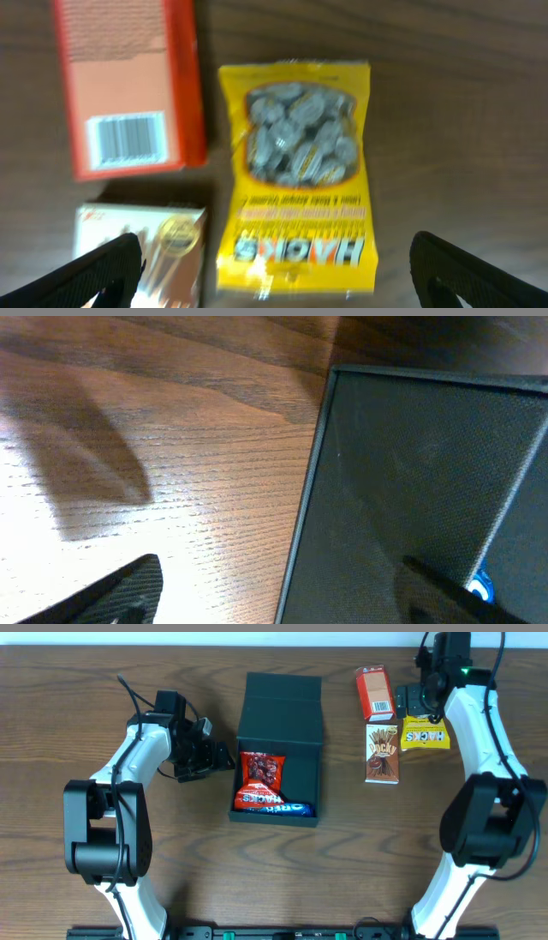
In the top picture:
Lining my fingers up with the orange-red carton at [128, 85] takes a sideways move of 0.082 meters left.
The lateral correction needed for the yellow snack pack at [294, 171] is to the right.
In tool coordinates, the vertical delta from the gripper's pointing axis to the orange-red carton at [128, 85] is 0.040 meters up.
